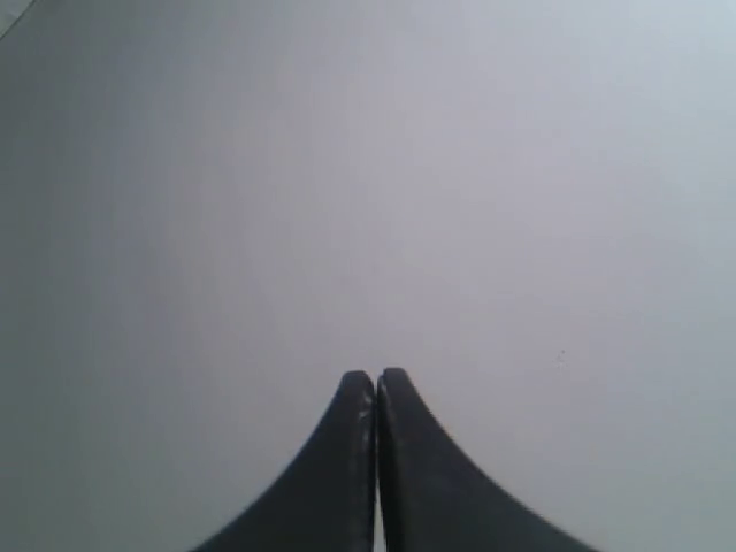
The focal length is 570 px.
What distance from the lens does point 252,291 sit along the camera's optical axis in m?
0.44

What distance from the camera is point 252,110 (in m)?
0.48

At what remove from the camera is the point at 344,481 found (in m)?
0.08

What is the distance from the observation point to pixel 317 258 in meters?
0.43

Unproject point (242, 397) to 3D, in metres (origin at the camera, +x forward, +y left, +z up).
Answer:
(0.422, 0.092, -0.106)

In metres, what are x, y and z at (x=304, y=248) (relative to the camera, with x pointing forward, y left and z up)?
(0.437, 0.048, 0.005)

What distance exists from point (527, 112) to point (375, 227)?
0.14 meters

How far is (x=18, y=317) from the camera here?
49.3 centimetres

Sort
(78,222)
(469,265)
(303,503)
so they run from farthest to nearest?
(78,222) > (469,265) > (303,503)

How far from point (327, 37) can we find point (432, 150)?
0.14 meters

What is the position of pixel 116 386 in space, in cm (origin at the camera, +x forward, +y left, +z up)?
(45.2, 19.7, -10.4)

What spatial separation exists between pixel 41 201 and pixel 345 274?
0.981 feet

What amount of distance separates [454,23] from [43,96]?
0.39 meters

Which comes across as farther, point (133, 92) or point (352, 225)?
point (133, 92)

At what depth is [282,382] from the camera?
41.7 cm

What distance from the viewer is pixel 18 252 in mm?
510

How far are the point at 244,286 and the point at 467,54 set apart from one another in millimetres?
250

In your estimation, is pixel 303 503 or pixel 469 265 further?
pixel 469 265

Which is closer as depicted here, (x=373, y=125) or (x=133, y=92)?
(x=373, y=125)

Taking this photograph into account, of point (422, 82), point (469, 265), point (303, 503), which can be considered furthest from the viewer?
point (422, 82)

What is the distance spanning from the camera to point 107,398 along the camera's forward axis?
1.481 ft

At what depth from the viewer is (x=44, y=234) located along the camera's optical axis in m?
0.51

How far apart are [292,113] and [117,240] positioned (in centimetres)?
18.4
